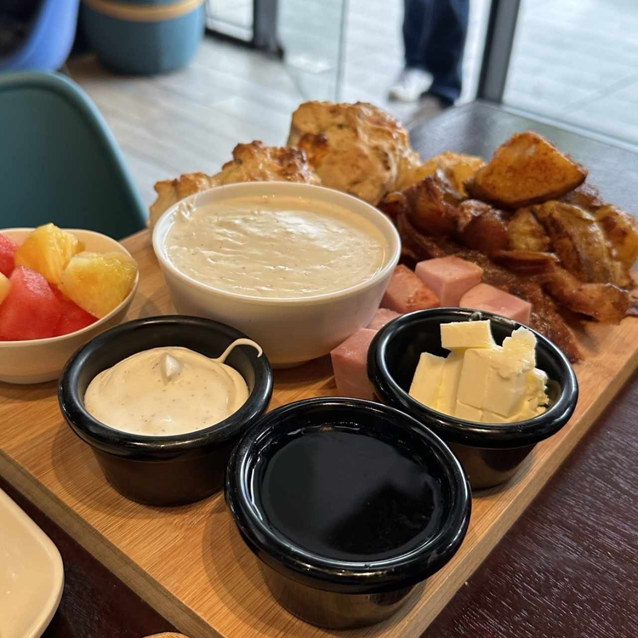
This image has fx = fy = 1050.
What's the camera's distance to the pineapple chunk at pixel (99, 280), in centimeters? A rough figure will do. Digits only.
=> 42
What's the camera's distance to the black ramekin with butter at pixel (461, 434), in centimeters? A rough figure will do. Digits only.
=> 37
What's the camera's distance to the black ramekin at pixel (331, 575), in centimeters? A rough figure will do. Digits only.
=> 32
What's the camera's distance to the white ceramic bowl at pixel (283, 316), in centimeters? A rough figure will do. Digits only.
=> 41
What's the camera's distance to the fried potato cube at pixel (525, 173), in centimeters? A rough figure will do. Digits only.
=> 49
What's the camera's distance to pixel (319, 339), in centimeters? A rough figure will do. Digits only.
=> 43
